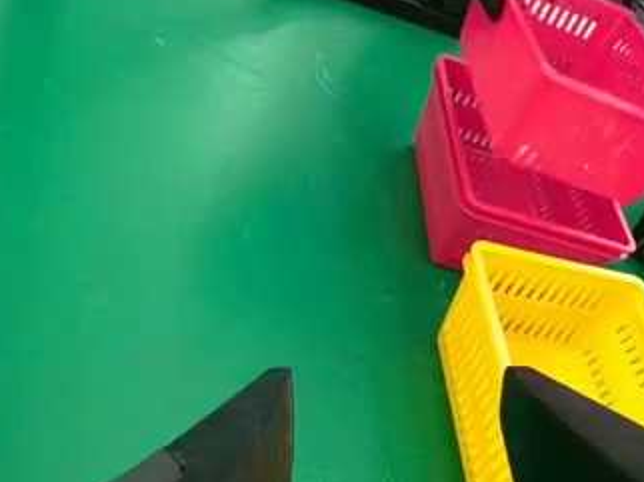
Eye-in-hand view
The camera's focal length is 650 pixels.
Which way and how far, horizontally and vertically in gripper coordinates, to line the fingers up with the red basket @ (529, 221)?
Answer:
93mm right, then 37mm down
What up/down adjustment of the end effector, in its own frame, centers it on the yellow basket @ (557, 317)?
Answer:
86mm down
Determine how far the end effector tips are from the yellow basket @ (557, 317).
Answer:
267mm
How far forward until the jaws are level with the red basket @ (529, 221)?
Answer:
244mm
